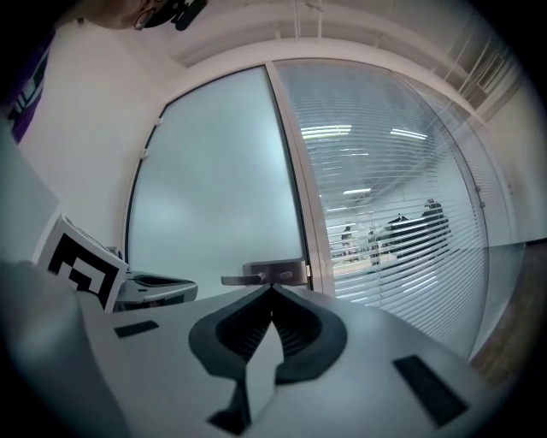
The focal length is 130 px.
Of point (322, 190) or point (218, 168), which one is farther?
point (218, 168)

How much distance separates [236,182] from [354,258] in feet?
1.388

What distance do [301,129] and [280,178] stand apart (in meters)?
0.215

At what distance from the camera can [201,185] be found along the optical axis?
0.439 m

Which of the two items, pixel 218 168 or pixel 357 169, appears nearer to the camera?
pixel 357 169

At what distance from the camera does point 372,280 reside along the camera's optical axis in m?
0.280

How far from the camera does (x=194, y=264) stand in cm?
38.4

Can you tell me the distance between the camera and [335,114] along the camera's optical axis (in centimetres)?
40.5

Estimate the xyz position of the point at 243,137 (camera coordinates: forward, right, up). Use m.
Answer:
(0.455, -0.119, 0.333)

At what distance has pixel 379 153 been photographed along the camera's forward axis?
0.345 metres

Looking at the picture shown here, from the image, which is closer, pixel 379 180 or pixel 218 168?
pixel 379 180

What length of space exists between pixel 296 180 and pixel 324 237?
0.177 meters

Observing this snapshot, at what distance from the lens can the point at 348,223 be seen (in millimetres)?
323

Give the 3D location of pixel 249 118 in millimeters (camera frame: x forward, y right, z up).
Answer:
(476, -105, 450)

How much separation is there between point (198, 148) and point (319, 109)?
544mm

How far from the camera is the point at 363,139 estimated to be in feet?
1.198

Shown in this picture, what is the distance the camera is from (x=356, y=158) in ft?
1.165
